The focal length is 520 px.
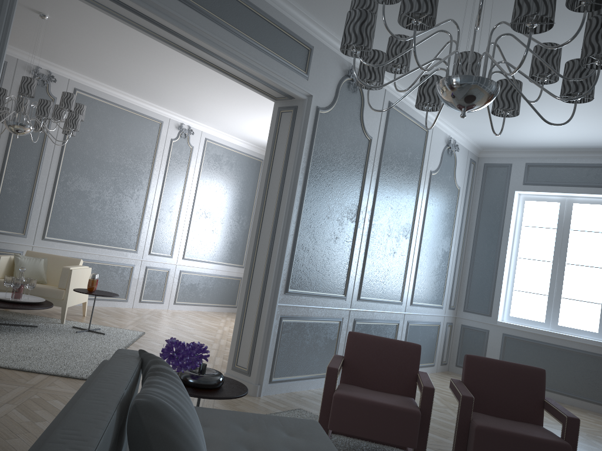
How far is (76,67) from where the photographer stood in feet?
19.5

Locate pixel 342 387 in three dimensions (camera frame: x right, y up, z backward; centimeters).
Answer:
(23, -94, -287)

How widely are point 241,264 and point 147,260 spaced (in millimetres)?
1811

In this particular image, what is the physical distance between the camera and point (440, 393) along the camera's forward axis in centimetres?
492

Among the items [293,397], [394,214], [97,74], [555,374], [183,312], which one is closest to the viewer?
[293,397]

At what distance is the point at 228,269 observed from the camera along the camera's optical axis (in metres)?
8.36

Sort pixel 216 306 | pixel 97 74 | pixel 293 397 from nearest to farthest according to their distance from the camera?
pixel 293 397 → pixel 97 74 → pixel 216 306

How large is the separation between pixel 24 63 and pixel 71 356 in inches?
141

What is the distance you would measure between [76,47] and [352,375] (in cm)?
430

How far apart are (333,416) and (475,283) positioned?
412 centimetres

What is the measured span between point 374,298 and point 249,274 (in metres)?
1.46

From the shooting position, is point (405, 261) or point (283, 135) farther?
point (405, 261)

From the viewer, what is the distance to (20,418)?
2574mm

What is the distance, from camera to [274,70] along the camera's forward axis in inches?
141

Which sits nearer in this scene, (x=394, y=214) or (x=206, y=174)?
(x=394, y=214)

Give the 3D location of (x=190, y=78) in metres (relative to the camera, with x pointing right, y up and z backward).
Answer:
(-1.19, 1.49, -5.65)

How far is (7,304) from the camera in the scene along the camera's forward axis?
4.31 metres

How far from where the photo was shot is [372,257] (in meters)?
4.76

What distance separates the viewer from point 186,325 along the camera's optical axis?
6351 mm

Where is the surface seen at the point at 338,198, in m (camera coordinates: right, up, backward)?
(0.31, 0.15, -4.28)

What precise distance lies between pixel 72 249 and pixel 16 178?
1.06 metres

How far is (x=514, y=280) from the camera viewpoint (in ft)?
20.2

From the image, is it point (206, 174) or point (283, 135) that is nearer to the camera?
point (283, 135)
